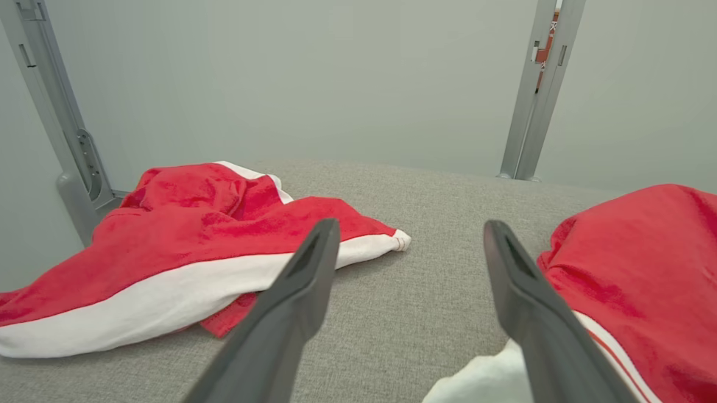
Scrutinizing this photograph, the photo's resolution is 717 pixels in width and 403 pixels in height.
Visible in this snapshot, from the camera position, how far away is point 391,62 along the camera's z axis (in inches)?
26.94

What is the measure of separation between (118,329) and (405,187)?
28.3cm

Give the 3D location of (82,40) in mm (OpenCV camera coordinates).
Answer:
(-575, -338, 802)

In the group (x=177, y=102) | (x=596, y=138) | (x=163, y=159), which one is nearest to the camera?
(x=596, y=138)

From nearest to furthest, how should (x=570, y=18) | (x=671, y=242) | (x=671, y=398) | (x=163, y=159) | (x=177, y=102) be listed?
(x=671, y=398) → (x=671, y=242) → (x=570, y=18) → (x=177, y=102) → (x=163, y=159)

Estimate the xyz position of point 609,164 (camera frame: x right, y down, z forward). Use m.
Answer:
(0.507, -0.077, 0.674)

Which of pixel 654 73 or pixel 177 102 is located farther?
pixel 177 102

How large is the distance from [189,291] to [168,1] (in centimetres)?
71.2

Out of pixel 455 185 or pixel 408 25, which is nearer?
pixel 455 185

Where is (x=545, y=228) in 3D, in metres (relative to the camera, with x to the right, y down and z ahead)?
(0.180, 0.026, 0.327)

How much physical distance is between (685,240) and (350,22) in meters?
0.613

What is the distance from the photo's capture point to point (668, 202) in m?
0.299

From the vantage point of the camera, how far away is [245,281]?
0.234m

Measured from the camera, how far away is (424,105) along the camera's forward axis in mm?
708

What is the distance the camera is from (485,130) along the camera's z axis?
2.313ft

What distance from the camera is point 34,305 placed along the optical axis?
0.244 m

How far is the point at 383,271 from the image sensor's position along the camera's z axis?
0.278 meters

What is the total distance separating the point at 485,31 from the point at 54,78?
0.901 meters

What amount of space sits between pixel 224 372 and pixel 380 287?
206 mm

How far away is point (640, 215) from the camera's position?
0.908 feet

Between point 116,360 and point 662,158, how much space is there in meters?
0.876

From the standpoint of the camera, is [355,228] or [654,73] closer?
[355,228]

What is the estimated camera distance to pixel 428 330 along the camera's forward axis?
0.230m
